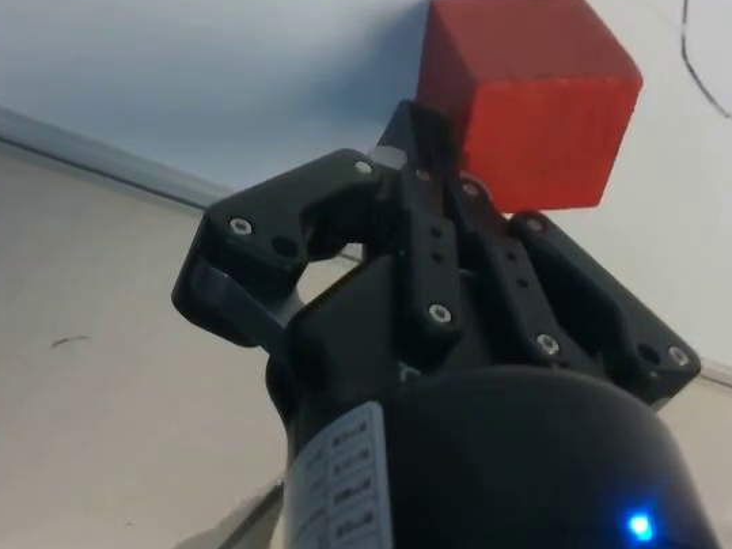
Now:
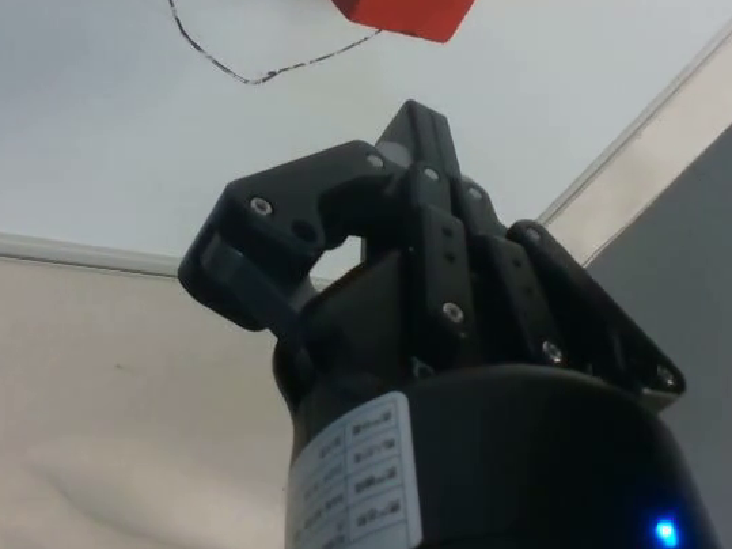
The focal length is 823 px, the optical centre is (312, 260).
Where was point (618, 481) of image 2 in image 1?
on the gripper
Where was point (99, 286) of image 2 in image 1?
hidden
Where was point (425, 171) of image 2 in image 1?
moved
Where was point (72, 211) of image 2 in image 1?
hidden
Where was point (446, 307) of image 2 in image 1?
moved
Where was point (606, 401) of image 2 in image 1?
on the gripper
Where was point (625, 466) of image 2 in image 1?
on the gripper
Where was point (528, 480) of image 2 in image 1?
on the gripper
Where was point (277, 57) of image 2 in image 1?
out of view
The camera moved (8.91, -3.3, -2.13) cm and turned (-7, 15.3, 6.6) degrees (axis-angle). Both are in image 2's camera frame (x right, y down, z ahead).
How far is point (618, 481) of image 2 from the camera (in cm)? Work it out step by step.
Same point in image 1: it moves with the camera, so can't triangulate
Estimated depth ≈ 11.0 cm
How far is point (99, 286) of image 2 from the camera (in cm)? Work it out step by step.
Same point in image 1: hidden, so can't triangulate
Estimated depth ≈ 43.2 cm
